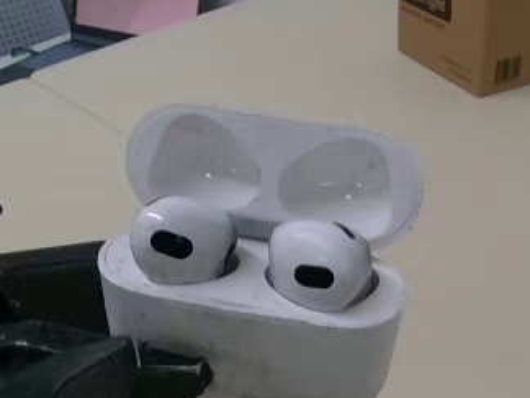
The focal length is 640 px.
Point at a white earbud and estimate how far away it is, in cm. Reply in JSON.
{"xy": [180, 238], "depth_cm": 10.9}
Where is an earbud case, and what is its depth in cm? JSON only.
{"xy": [283, 359], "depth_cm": 11.2}
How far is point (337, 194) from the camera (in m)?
0.112
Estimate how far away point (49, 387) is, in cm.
7.4
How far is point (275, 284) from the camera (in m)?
0.109
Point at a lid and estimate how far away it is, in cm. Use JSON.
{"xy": [272, 171], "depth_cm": 11.0}
